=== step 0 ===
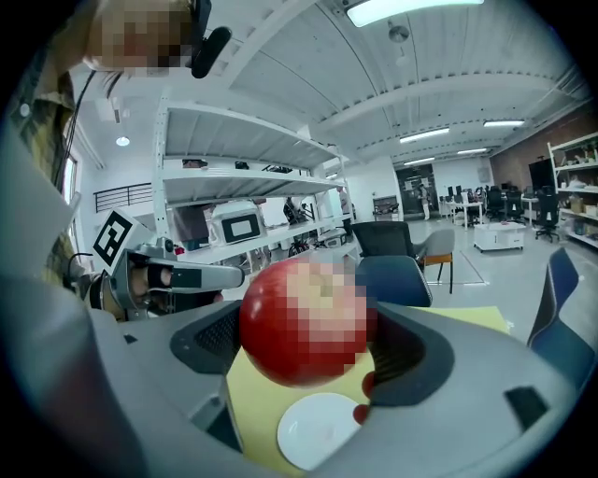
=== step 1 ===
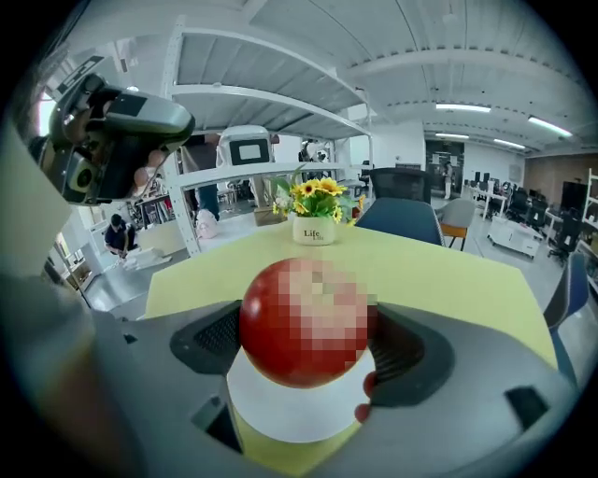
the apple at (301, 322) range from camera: 6 centimetres
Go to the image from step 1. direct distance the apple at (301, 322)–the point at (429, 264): 34 centimetres
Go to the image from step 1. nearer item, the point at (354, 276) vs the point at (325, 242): The point at (354, 276)
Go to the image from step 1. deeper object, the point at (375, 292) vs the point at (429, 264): The point at (429, 264)
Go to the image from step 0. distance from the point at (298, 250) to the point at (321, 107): 251 centimetres
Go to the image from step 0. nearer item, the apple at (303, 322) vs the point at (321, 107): The apple at (303, 322)
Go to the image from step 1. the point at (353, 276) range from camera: 25 centimetres
